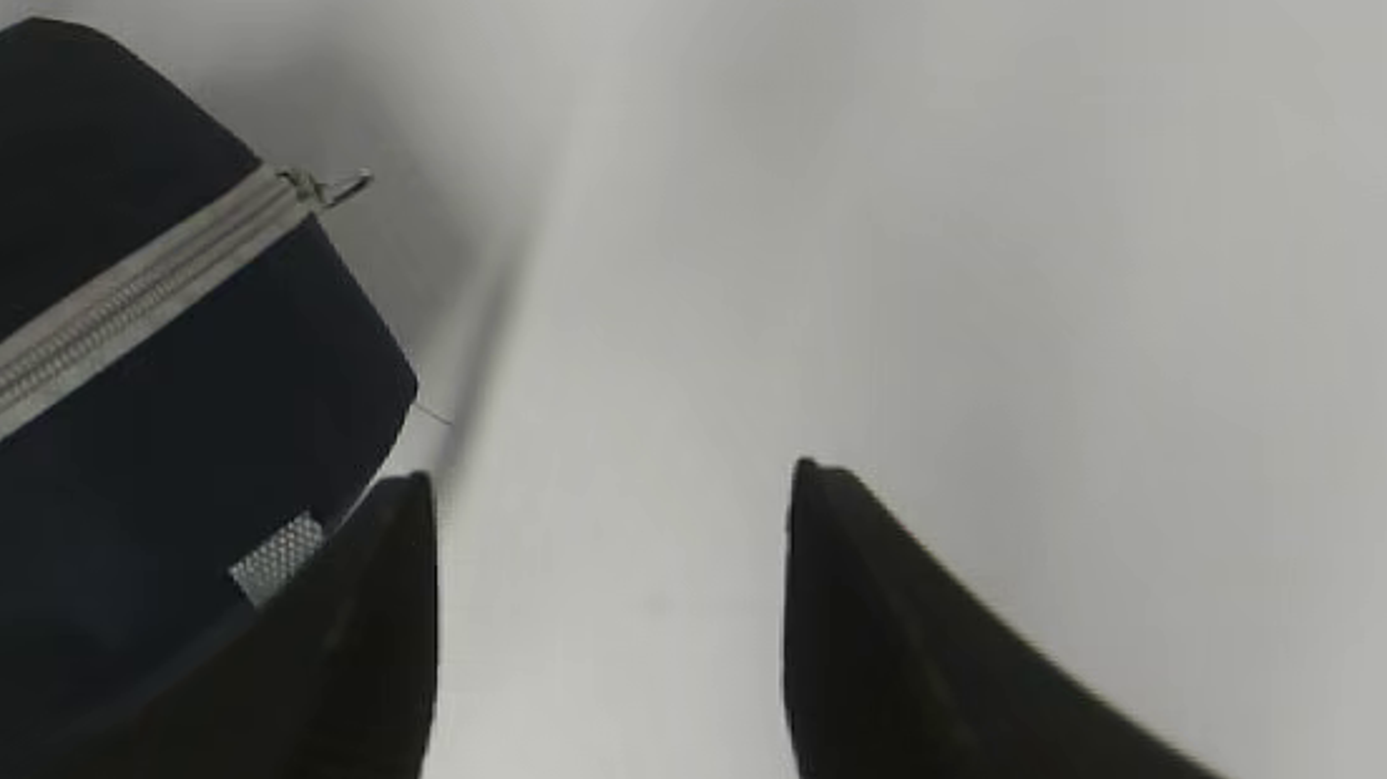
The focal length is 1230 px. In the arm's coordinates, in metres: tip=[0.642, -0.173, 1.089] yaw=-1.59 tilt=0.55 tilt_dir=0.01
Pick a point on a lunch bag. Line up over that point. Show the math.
Lunch bag: at (41, 599)
Going straight down, the gripper lands at: (613, 480)
Error right in the image ≈ -0.119 m
Error up in the image ≈ -0.019 m
Image right, in the arm's axes = (cos(yaw), sin(yaw)) = (cos(-1.59), sin(-1.59)) = (-0.019, -1.000)
Image up, in the arm's axes = (-sin(yaw), cos(yaw)) = (1.000, -0.019)
Move = error right × image right + error up × image up = -0.119 × (-0.019, -1.000) + (-0.019) × (1.000, -0.019) = (-0.017, 0.119) m
Target = tip + move = (0.642, -0.173) + (-0.017, 0.119) = (0.625, -0.054) m
Length of the move = √((-0.017)² + 0.119²) = 0.120 m
Already lined up (within 0.02 m)? 0.120 ≥ 0.02, so no
